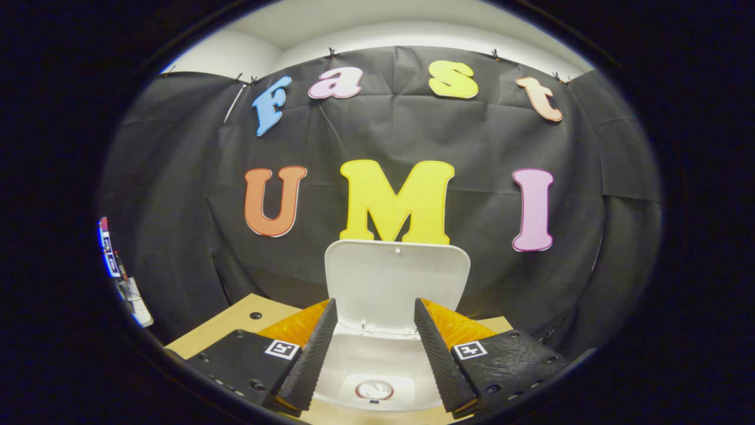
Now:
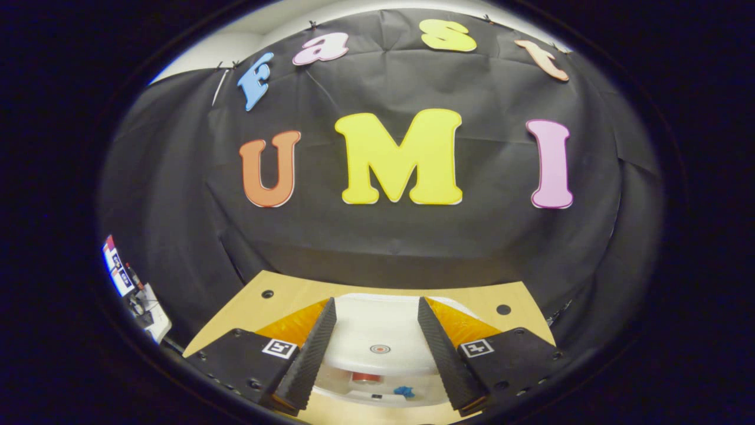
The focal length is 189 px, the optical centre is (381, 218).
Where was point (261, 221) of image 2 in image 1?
[256, 248]
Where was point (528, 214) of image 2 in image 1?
[509, 257]
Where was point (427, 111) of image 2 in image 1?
[424, 163]
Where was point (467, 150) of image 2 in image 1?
[457, 199]
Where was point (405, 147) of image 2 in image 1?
[402, 196]
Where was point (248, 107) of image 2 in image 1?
[259, 132]
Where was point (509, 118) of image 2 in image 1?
[498, 169]
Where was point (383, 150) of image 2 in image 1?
[381, 198]
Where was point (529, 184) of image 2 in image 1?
[511, 231]
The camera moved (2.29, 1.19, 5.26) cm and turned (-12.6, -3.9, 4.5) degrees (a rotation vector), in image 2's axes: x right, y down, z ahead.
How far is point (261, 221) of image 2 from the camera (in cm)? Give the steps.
Match in image 1: (256, 248)
Lens distortion: too large to triangulate
Depth by eye ≈ 65.1 cm
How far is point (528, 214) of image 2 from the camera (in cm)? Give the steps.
Match in image 1: (509, 257)
Lens distortion: too large to triangulate
Depth by eye ≈ 44.3 cm
